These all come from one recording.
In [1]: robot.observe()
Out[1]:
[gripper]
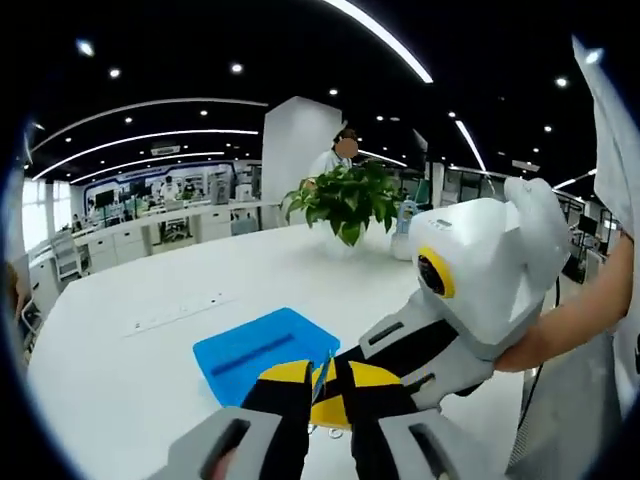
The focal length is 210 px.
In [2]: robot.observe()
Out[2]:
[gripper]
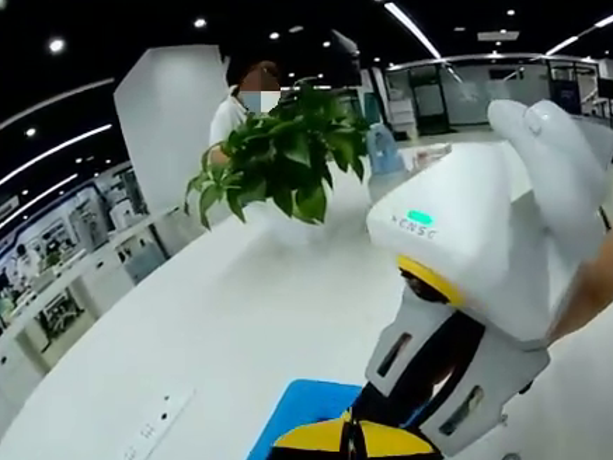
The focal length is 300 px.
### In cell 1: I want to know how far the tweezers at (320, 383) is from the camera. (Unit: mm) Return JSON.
{"value_mm": 127}

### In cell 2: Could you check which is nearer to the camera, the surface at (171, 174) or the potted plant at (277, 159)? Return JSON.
{"value": "potted plant at (277, 159)"}

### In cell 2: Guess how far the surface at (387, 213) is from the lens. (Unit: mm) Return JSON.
{"value_mm": 91}

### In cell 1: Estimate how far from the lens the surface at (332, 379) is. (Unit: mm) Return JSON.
{"value_mm": 129}

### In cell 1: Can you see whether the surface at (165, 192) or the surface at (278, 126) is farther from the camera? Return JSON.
{"value": "surface at (165, 192)"}

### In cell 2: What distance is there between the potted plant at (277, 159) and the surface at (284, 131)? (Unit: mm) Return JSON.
{"value_mm": 52}

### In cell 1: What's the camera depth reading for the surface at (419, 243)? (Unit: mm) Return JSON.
{"value_mm": 93}

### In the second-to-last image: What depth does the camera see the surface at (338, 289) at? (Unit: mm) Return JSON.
{"value_mm": 506}

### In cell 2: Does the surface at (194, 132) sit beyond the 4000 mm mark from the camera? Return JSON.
{"value": false}

